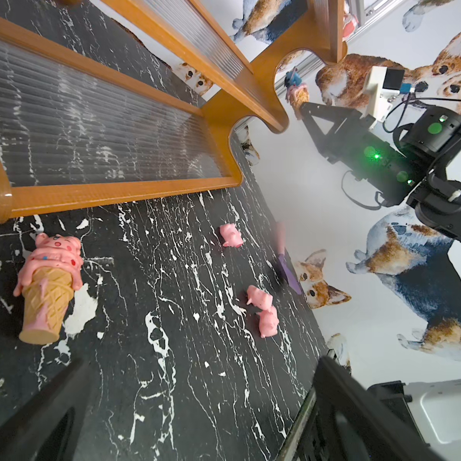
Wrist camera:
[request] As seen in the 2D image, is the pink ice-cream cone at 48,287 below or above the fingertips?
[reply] Above.
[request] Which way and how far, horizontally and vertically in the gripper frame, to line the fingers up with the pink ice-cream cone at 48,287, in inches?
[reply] 3.9 in to the left, then 0.8 in down.
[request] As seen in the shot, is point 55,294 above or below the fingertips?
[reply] Above.
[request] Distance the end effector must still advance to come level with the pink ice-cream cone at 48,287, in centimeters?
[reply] Approx. 6.9 cm.
